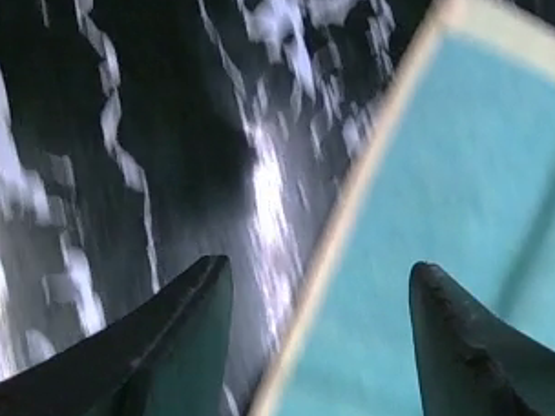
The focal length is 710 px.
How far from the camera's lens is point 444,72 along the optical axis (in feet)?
0.83

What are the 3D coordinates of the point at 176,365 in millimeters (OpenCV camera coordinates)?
(-14, 22, 101)

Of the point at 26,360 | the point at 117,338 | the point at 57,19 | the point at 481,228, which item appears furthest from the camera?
the point at 481,228

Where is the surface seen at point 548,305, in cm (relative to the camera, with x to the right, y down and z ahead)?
(10.9, 3.9, 28.0)

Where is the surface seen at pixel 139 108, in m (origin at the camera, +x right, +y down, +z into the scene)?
(-0.045, -0.033, 0.236)

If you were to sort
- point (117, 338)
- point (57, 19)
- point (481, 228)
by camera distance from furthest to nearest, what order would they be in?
1. point (481, 228)
2. point (57, 19)
3. point (117, 338)

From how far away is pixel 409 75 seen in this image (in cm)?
25.1

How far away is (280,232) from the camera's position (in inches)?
10.00

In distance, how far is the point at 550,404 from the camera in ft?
0.25

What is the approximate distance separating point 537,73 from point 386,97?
0.197 feet

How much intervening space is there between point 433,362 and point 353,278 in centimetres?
14.2

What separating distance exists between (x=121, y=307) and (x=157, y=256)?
2.2 cm

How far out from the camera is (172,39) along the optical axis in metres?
0.23

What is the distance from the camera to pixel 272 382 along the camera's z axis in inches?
10.44

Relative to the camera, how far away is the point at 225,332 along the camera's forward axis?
0.480ft

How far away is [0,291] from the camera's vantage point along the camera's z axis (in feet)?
0.79

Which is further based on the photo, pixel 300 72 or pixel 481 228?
pixel 481 228

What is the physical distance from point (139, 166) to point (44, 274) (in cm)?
4.7

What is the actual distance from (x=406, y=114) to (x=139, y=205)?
0.10 meters

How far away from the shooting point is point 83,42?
0.750 ft

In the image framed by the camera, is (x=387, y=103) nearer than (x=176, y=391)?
No

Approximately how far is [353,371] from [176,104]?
11.9cm

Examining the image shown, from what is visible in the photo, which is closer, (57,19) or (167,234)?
(57,19)
